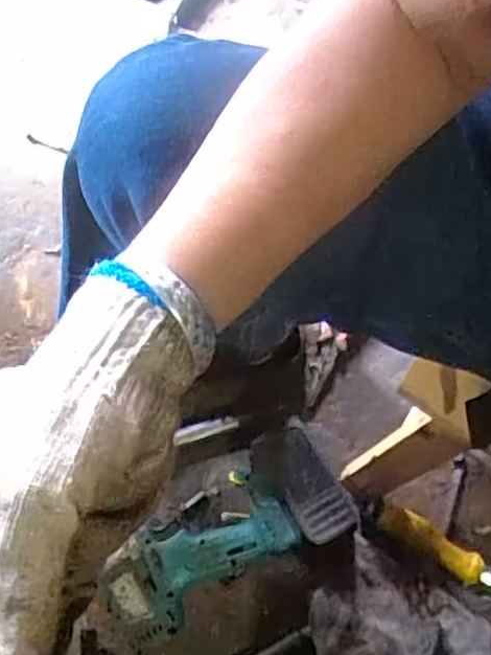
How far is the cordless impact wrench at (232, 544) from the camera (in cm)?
65.8
